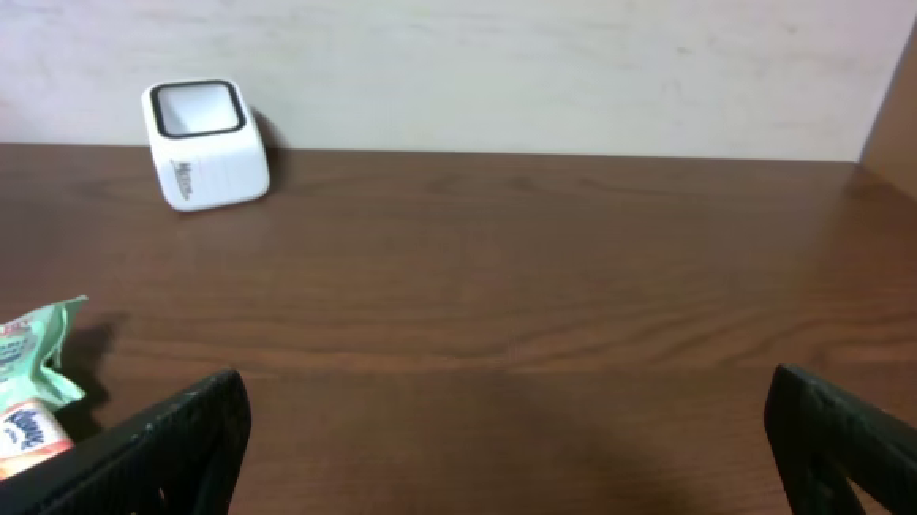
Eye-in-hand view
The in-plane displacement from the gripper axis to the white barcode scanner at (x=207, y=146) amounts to 0.258 metres to the left and 0.047 metres down.
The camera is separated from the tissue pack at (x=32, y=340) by 0.274 metres.
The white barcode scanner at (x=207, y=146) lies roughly 0.445 metres from the fingertips.
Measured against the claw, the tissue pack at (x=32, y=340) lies left.
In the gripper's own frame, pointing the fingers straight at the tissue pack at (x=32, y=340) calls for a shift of 0.254 metres to the left and 0.098 metres down.
